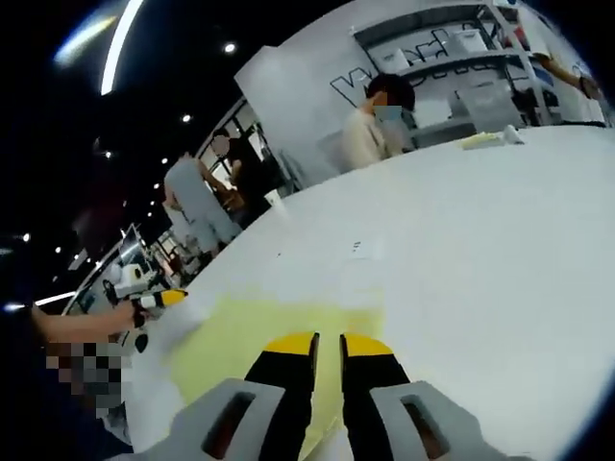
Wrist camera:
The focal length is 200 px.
The z-distance from the camera to the surface at (421, 96) is 1.63 m.
In this image, the depth of the surface at (282, 228) is roughly 0.66 m.
Straight-line distance, the surface at (414, 79) to the surface at (363, 122): 1.63 m.
